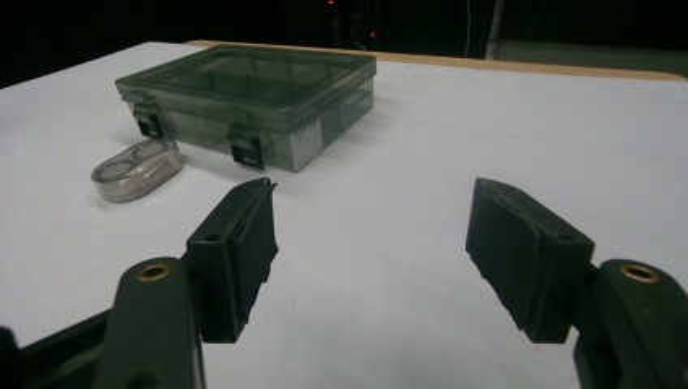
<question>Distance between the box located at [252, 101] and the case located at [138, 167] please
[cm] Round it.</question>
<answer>Roughly 9 centimeters in a straight line.</answer>
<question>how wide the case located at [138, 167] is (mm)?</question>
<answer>I'd say 59 millimeters.</answer>
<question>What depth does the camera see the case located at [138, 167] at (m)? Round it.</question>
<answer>Close to 0.25 meters.</answer>
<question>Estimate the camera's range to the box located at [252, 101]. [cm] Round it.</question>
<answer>I'd estimate 24 centimeters.</answer>
